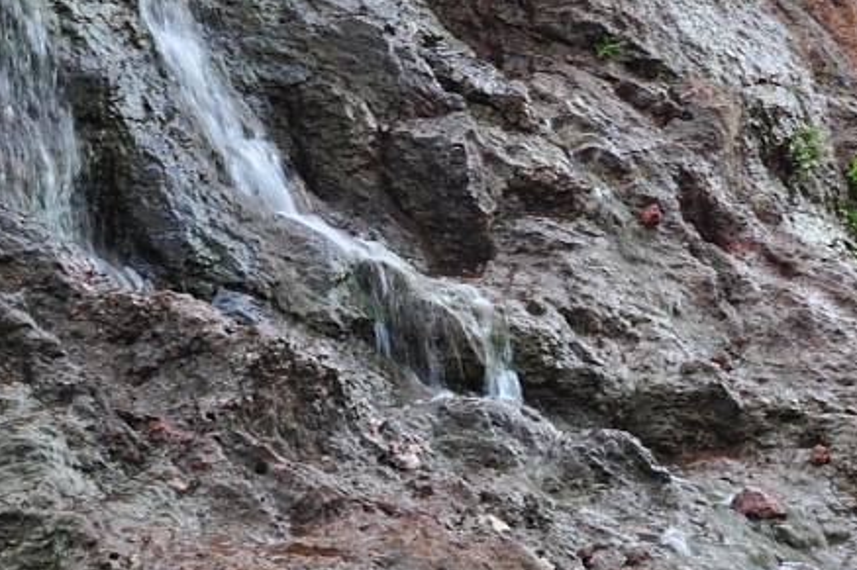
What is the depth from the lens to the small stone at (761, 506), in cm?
675.4
